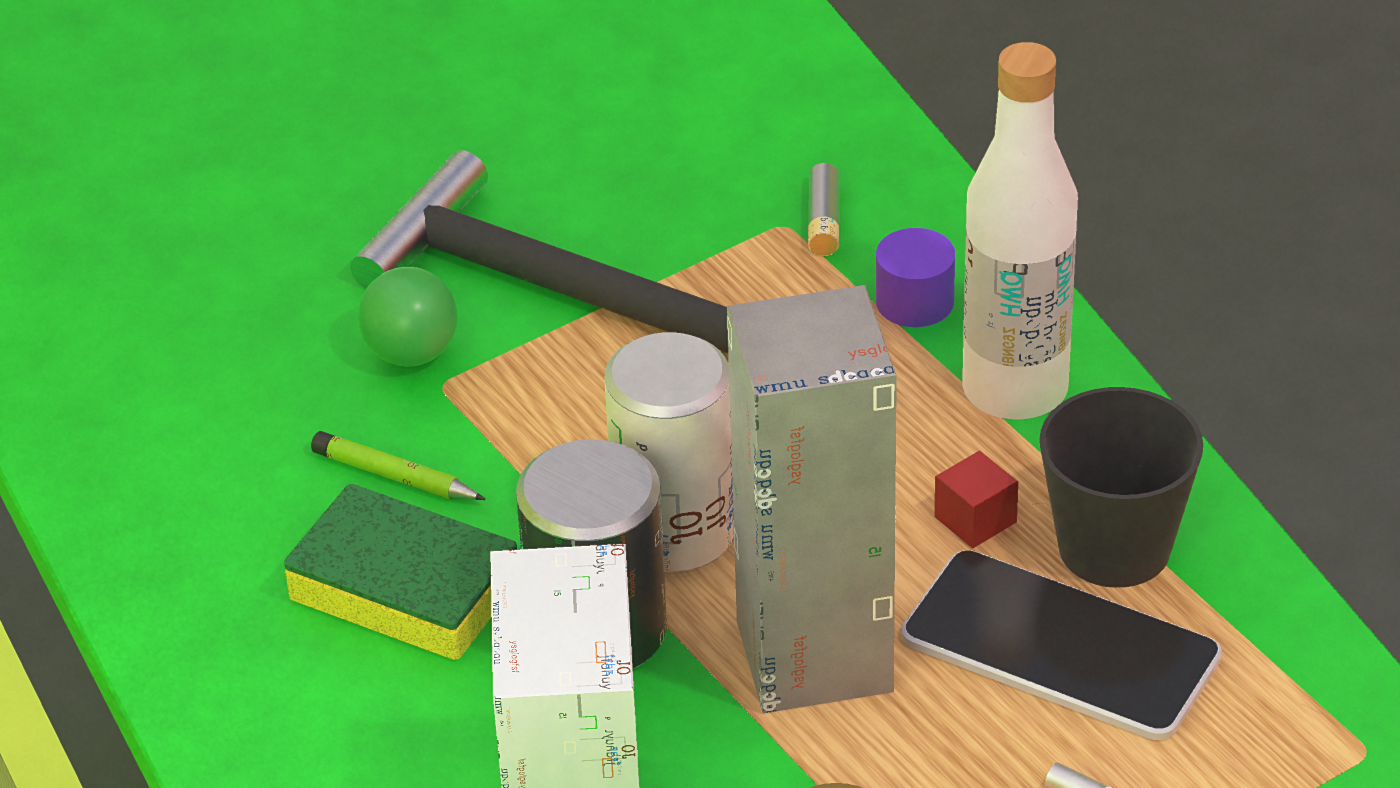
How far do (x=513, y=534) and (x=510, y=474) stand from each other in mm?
48

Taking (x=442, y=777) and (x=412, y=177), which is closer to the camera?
(x=442, y=777)

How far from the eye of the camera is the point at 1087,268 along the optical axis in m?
3.293

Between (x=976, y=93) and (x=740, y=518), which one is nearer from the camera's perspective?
(x=740, y=518)

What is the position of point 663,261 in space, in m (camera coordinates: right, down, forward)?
(-0.022, -0.078, 2.282)

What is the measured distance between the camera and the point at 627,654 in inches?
72.13

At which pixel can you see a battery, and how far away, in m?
[823, 209], 2.284 m

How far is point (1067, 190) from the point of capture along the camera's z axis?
82.09 inches

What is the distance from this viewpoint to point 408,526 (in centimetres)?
208.2

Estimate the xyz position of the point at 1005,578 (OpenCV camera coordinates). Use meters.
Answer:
(0.163, 0.099, 2.070)

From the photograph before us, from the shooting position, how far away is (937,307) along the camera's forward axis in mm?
2227

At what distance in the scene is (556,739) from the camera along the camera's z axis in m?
1.836

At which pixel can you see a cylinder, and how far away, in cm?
(915, 277), 220.9 cm

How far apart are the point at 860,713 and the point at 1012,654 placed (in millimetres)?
87

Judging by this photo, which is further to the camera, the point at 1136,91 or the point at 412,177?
the point at 1136,91

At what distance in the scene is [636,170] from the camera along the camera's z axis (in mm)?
2345

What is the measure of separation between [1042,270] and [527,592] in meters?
0.393

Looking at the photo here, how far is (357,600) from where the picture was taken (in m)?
2.054

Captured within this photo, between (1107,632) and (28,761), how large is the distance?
0.841 metres
